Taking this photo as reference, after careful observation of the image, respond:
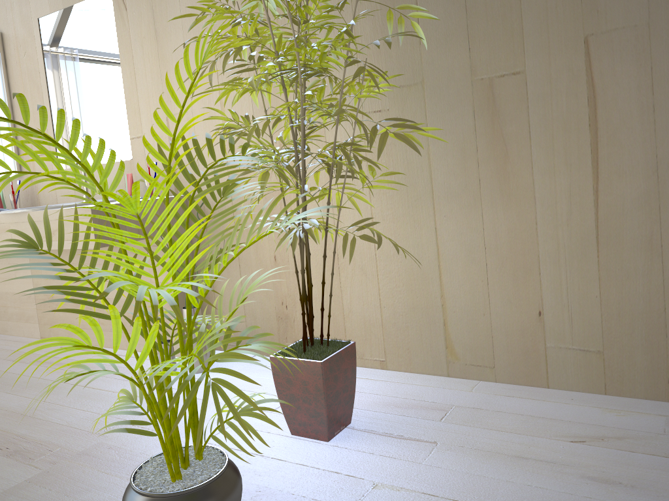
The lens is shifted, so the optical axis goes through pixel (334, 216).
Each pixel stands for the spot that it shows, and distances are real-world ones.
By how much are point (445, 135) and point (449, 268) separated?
0.49 meters

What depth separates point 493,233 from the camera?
2044 millimetres

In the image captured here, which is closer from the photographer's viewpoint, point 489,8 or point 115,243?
point 115,243

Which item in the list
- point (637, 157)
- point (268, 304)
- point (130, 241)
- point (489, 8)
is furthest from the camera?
point (268, 304)

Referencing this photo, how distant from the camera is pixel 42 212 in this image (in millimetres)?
2563

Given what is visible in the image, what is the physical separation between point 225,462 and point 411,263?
3.77 feet

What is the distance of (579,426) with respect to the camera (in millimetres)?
1708

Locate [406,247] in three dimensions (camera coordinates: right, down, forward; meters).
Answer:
(0.28, 0.12, 2.23)

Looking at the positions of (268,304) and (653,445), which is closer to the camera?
(653,445)

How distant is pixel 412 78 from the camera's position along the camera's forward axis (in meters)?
2.13

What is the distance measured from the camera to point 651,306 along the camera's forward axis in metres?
1.81

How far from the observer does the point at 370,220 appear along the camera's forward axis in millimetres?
2303

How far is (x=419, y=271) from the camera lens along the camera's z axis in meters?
2.21

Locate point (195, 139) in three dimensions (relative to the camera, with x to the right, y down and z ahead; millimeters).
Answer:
(-348, -190, 1442)

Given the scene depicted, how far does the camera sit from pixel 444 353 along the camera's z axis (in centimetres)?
220

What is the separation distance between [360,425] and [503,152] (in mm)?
1031

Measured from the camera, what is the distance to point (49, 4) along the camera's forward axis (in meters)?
3.21

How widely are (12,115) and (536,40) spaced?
3.09 meters

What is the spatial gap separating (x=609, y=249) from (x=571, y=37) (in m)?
0.69

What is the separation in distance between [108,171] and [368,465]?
1.06m

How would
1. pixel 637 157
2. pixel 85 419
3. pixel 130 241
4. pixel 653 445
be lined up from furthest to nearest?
pixel 85 419, pixel 637 157, pixel 653 445, pixel 130 241

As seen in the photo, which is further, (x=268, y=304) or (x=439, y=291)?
(x=268, y=304)

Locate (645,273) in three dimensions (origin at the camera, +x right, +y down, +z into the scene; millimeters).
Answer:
(970, 179, 1805)
